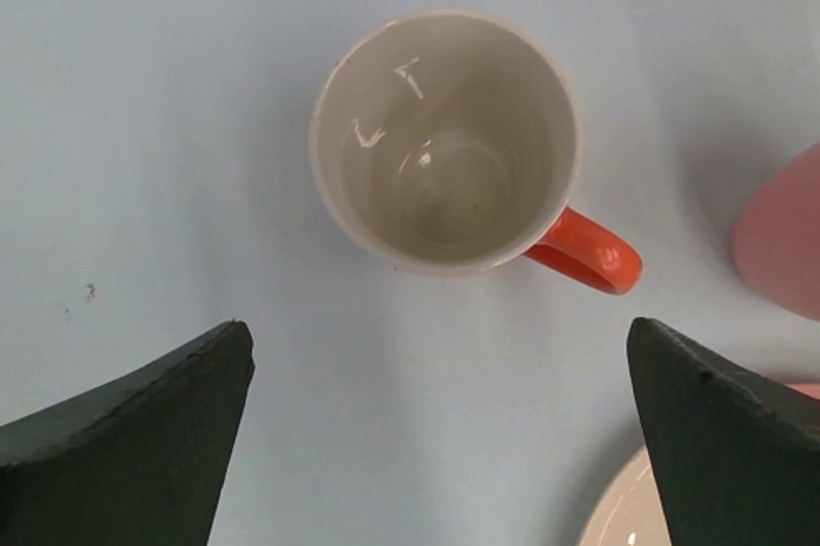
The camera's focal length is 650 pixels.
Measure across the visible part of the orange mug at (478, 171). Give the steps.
Real span ≈ 7.7 cm
Edge pixels: (468, 273), (494, 19)
Span in the image = √((494 - 468)² + (273 - 19)²) = 255 px
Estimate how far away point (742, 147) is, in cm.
29.2
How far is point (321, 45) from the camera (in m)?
0.301
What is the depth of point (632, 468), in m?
0.273
